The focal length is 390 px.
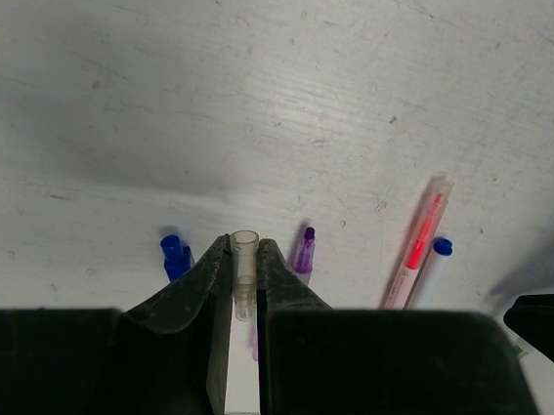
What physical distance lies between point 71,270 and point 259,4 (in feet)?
0.476

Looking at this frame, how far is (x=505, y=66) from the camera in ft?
0.505

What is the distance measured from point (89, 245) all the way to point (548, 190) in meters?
0.229

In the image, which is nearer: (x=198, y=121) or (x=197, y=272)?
(x=197, y=272)

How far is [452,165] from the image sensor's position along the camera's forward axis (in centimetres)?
18.0

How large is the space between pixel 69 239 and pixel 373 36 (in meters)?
0.152

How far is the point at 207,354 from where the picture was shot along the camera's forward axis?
67 mm

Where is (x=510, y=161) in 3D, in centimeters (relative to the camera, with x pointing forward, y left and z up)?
(18.4, -11.0, 2.2)

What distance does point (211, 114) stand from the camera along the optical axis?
145 mm

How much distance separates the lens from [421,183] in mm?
183

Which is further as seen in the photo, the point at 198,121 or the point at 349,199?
the point at 349,199

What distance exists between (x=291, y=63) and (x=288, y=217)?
7.1 cm

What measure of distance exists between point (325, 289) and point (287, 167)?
0.086 m

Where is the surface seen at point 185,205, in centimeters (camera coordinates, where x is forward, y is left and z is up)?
(16.8, 4.1, 0.1)

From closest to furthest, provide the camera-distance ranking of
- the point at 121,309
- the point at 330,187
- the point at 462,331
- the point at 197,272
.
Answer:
the point at 462,331 → the point at 197,272 → the point at 330,187 → the point at 121,309

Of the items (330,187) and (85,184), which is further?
(330,187)

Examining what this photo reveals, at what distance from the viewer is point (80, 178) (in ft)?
0.495

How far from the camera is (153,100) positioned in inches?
5.41

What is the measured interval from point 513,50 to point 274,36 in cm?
9.5

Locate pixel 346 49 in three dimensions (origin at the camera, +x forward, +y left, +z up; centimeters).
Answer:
(13.9, -2.5, 5.7)

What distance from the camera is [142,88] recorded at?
13.4cm

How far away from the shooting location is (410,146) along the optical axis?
170 millimetres

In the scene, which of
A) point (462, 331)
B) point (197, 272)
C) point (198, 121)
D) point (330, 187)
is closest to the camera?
point (462, 331)
